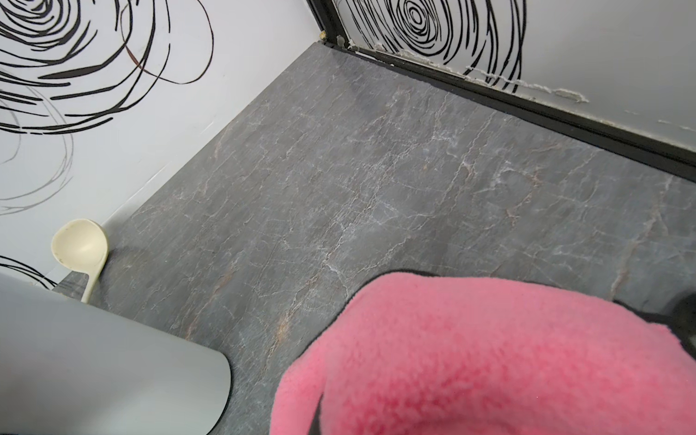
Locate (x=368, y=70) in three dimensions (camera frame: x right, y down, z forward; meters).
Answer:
(0.026, -0.172, 0.397)

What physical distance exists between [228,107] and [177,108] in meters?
0.076

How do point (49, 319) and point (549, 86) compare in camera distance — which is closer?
point (49, 319)

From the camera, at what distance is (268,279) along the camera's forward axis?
290 millimetres

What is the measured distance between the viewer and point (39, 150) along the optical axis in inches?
17.57

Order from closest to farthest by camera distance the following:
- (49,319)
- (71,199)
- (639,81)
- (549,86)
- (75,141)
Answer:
1. (49,319)
2. (639,81)
3. (549,86)
4. (75,141)
5. (71,199)

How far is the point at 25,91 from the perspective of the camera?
0.413 metres

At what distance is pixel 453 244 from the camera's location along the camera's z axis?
0.223 meters

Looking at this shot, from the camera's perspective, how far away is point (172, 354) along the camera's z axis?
0.211 m

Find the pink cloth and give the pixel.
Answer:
(519, 385)

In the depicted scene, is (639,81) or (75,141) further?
(75,141)

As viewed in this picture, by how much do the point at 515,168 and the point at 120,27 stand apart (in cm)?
51.2

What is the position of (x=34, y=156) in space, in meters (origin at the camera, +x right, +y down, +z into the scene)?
(-0.440, -0.079, 0.447)

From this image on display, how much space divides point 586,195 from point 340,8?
0.470 metres

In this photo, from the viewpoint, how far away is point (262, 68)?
53.5cm

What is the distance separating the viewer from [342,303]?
240 mm

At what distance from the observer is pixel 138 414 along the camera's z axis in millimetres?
186

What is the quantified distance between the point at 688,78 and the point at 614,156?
66 millimetres
